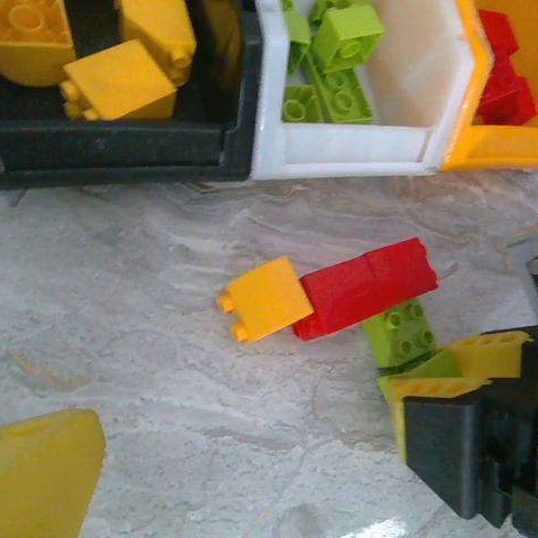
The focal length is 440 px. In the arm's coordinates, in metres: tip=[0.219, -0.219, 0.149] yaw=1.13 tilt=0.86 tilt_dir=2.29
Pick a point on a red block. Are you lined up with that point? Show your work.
Red block: pixel (368, 287)
Going straight down, the gripper lands at: (205, 424)
Offset right in the picture: about 0.073 m
Offset up in the picture: about 0.068 m
Picture right, in the arm's axes = (cos(yaw), sin(yaw)) = (cos(1.13), sin(1.13)) = (0.427, 0.904)
Picture up, in the arm's axes = (-sin(yaw), cos(yaw)) = (-0.904, 0.427)
Move = offset right * picture right + offset up * picture up = 0.073 * (0.427, 0.904) + 0.068 * (-0.904, 0.427) = (-0.030, 0.095) m
Goal = tip + move = (0.219, -0.219) + (-0.030, 0.095) = (0.189, -0.124) m
Length of the move = sqrt((-0.030)^2 + 0.095^2) = 0.100 m
Lined up (within 0.02 m)? 0.100 >= 0.02, so no
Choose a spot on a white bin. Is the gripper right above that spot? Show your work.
White bin: pixel (343, 146)
Going straight down, the gripper lands at: (205, 424)
Offset right in the picture: about 0.055 m
Offset up in the picture: about 0.141 m
Picture right, in the arm's axes = (cos(yaw), sin(yaw)) = (cos(1.13), sin(1.13)) = (0.427, 0.904)
Picture up, in the arm's axes = (-sin(yaw), cos(yaw)) = (-0.904, 0.427)
Move = offset right * picture right + offset up * picture up = 0.055 * (0.427, 0.904) + 0.141 * (-0.904, 0.427) = (-0.104, 0.110) m
Goal = tip + move = (0.219, -0.219) + (-0.104, 0.110) = (0.115, -0.109) m
Length of the move = sqrt((-0.104)^2 + 0.110^2) = 0.151 m
Lined up (within 0.02 m)? 0.151 >= 0.02, so no
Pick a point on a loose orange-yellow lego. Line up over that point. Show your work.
Loose orange-yellow lego: pixel (268, 297)
Going straight down, the gripper lands at: (205, 424)
Offset right in the picture: about 0.019 m
Offset up in the picture: about 0.056 m
Picture right, in the arm's axes = (cos(yaw), sin(yaw)) = (cos(1.13), sin(1.13)) = (0.427, 0.904)
Picture up, in the arm's axes = (-sin(yaw), cos(yaw)) = (-0.904, 0.427)
Move = offset right * picture right + offset up * picture up = 0.019 * (0.427, 0.904) + 0.056 * (-0.904, 0.427) = (-0.043, 0.041) m
Goal = tip + move = (0.219, -0.219) + (-0.043, 0.041) = (0.176, -0.178) m
Length of the move = sqrt((-0.043)^2 + 0.041^2) = 0.059 m
Lined up before moving (within 0.02 m)? 0.059 >= 0.02, so no
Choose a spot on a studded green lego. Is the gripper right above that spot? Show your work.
Studded green lego: pixel (401, 332)
Going straight down, the gripper lands at: (205, 424)
Offset right in the picture: about 0.100 m
Offset up in the picture: about 0.047 m
Picture right, in the arm's axes = (cos(yaw), sin(yaw)) = (cos(1.13), sin(1.13)) = (0.427, 0.904)
Picture up, in the arm's axes = (-sin(yaw), cos(yaw)) = (-0.904, 0.427)
Move = offset right * picture right + offset up * picture up = 0.100 * (0.427, 0.904) + 0.047 * (-0.904, 0.427) = (0.000, 0.110) m
Goal = tip + move = (0.219, -0.219) + (0.000, 0.110) = (0.219, -0.109) m
Length of the move = sqrt(0.000^2 + 0.110^2) = 0.110 m
Lined up (within 0.02 m)? 0.110 >= 0.02, so no
